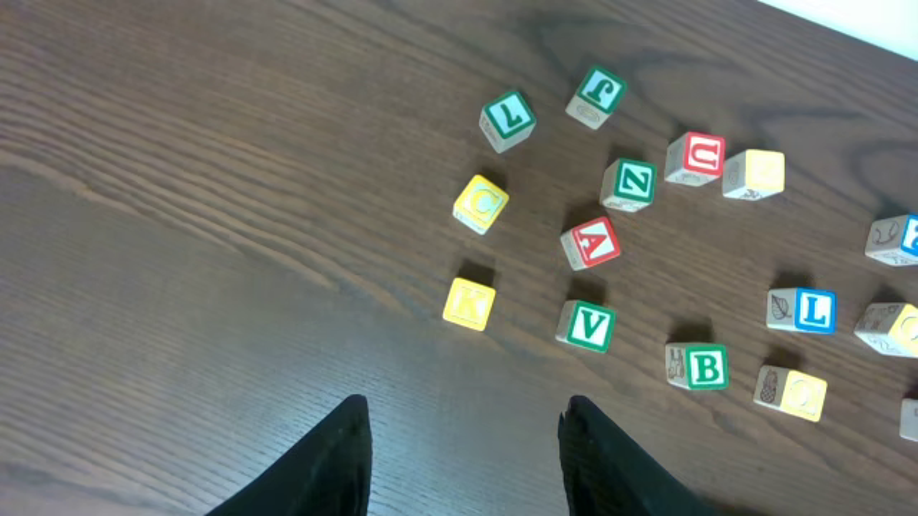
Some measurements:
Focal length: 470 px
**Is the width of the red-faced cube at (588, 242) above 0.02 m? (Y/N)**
Y

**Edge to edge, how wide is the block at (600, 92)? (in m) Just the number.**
0.030

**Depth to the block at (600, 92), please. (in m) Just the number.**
0.344

